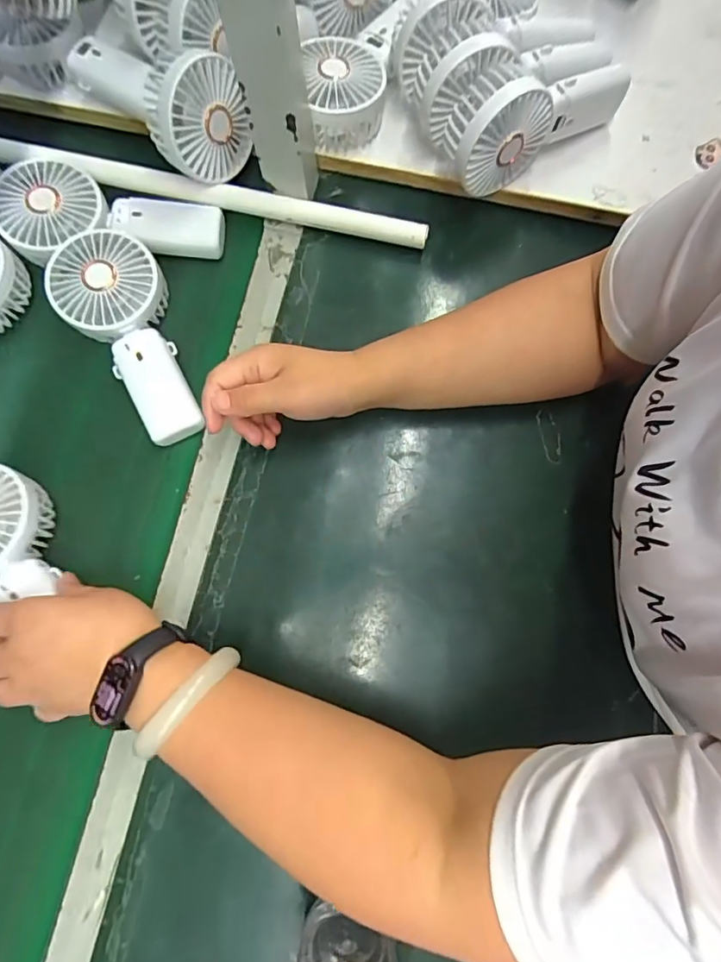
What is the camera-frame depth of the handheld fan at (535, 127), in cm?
43.7
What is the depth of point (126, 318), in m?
0.407
